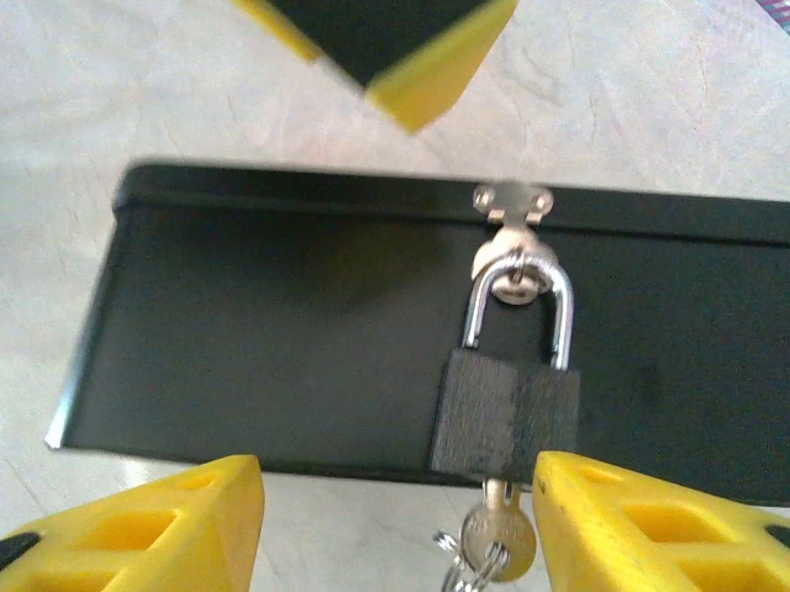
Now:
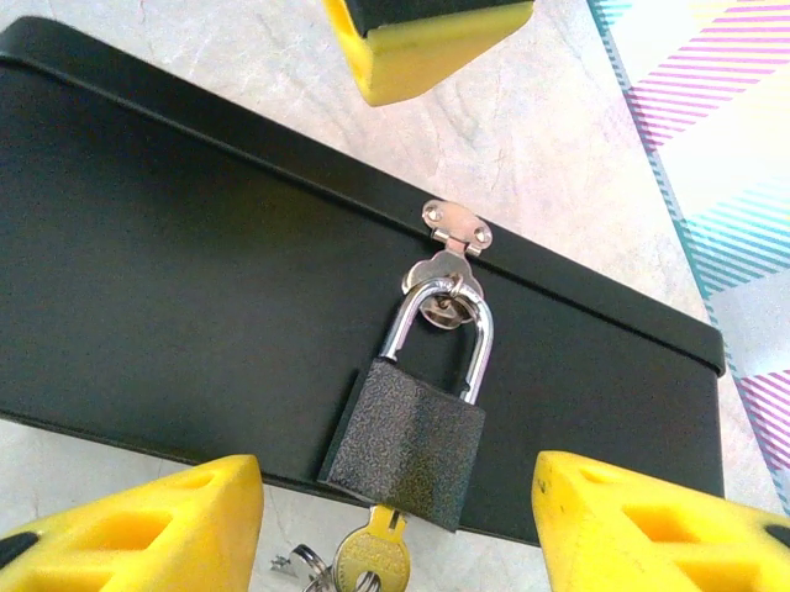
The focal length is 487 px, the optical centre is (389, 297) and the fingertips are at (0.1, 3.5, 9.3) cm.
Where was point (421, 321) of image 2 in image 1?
[498, 302]
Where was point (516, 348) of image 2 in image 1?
[610, 300]
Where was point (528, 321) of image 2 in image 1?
[621, 269]
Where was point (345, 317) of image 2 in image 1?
[424, 319]
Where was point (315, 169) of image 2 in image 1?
[366, 197]
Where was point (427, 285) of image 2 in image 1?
[492, 266]
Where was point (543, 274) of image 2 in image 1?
[629, 218]
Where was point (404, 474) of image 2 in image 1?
[502, 447]
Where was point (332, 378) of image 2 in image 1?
[426, 375]
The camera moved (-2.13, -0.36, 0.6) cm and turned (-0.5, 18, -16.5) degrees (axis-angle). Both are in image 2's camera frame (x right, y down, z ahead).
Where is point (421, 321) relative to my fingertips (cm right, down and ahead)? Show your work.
In image 1: (498, 302)
Lens distortion: small
Without the rotation = (498, 302) rotated by (0.5, -18, 16.5) degrees = (340, 306)
Shift in x = 340 - 421 = -81 px
Pixels from centre = 340 - 389 = -49 px
Depth = (focal length * move right - pixels from centre * move ahead) / shift = (487 * (-2.13) - (-49) * 0.6) / (-81) = (-1037.31 - (-29.4)) / (-81) = -1007.91 / (-81) = 12.4 cm
Right of the camera = (x - centre x) * depth / focal length = (421 - 389) * 12.4 / 487 = 0.8 cm
Down from the camera = (y - centre y) * depth / focal length = (321 - 297) * 12.4 / 487 = 0.6 cm
From the fingertips = (right, down, depth) - fingertips = (0.8, 0.6, 12.4) - (0.1, 3.5, 9.3) = (0.7, -2.9, 3.1) cm
Between the fingers? no
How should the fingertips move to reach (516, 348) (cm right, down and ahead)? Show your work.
In image 1: (610, 300)
Lens distortion: small
Without the rotation = (610, 300) rotated by (0.5, -18, 16.5) degrees = (437, 332)
Shift in x = 437 - 516 = -79 px
Pixels from centre = 437 - 389 = 48 px
Depth = (focal length * move right - pixels from centre * move ahead) / shift = (487 * (-2.13) - 48 * 0.6) / (-79) = (-1037.31 - 28.8) / (-79) = -1066.11 / (-79) = 13.5 cm
Right of the camera = (x - centre x) * depth / focal length = (516 - 389) * 13.5 / 487 = 3.5 cm
Down from the camera = (y - centre y) * depth / focal length = (348 - 297) * 13.5 / 487 = 1.4 cm
From the fingertips = (right, down, depth) - fingertips = (3.5, 1.4, 13.5) - (0.1, 3.5, 9.3) = (3.4, -2.1, 4.2) cm
Between the fingers? no
